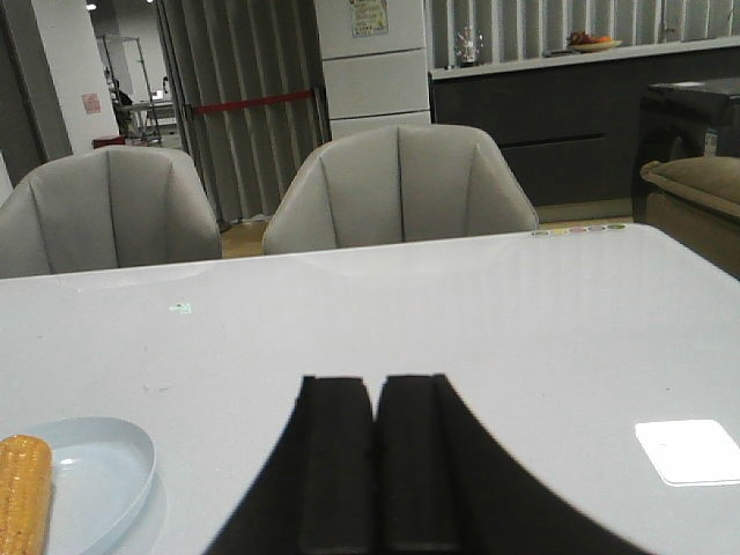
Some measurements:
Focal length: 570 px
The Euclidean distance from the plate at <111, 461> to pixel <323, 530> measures 44.3 cm.
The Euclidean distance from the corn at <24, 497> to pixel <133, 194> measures 91.7 cm.
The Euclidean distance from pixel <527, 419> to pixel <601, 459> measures 6.5 cm.
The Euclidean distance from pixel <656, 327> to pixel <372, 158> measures 62.2 cm.
